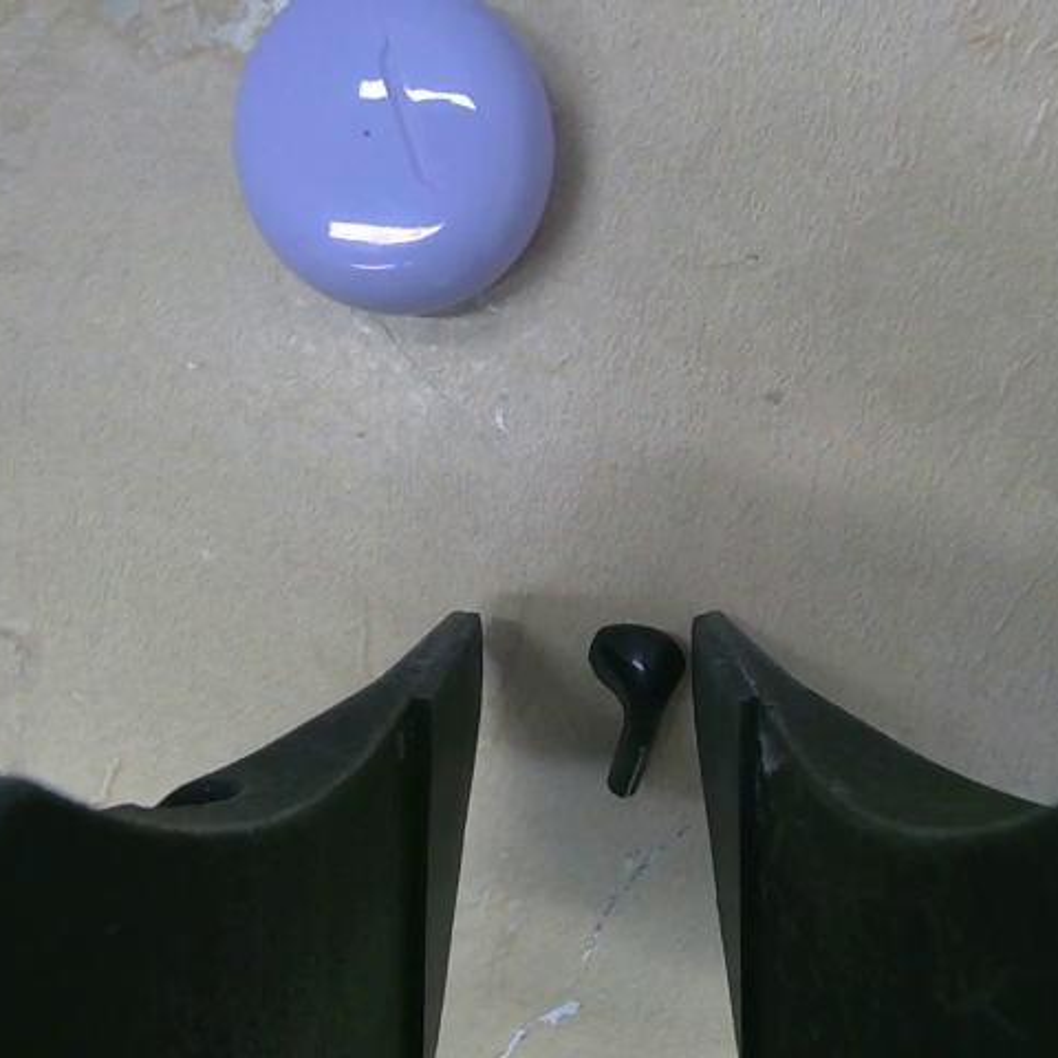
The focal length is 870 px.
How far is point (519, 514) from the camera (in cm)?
15.3
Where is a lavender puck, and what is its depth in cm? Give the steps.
Position in the image: (395, 150)
Opposite edges: (234, 157), (554, 157)
Apparent span = 554 - 234 = 320 px
True span: about 4.8 cm
Depth = focal length * true span / apparent span = 870 * 4.8 / 320 = 13.1 cm
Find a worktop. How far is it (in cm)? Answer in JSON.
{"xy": [931, 331], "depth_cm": 13.8}
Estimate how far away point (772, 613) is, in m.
0.15
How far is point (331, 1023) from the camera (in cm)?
7.1
